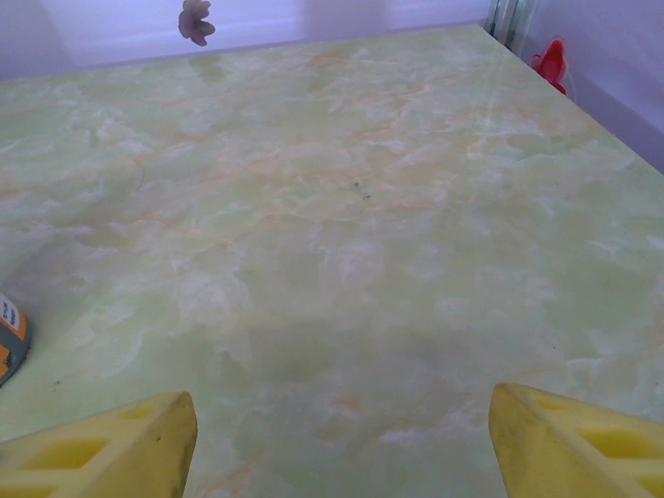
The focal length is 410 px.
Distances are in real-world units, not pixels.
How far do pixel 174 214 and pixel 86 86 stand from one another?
20.0 cm

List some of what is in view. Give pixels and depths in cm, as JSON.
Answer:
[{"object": "green marbled table", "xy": [342, 208], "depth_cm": 23.4}, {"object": "orange-and-white bottle", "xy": [8, 340], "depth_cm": 16.5}, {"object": "flowered wall", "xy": [193, 21], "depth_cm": 37.5}]

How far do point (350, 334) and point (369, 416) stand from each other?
36 mm

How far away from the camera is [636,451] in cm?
6.8

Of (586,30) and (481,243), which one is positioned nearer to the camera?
(481,243)

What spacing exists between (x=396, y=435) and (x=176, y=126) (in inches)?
10.13

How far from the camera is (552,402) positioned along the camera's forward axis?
0.261ft

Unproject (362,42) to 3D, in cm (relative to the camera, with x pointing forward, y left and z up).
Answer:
(38.8, -2.7, 20.1)

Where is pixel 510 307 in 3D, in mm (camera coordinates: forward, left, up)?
(186, -81, -27)

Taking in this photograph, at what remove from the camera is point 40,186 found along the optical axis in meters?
0.254

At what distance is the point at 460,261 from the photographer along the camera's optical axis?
0.205 metres

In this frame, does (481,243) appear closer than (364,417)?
No

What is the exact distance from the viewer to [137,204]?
240mm

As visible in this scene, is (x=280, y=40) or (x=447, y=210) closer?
(x=447, y=210)

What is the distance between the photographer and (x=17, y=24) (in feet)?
1.145

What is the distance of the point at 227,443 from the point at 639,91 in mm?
378

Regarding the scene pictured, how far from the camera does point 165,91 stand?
33.1 centimetres

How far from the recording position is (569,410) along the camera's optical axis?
7.5cm
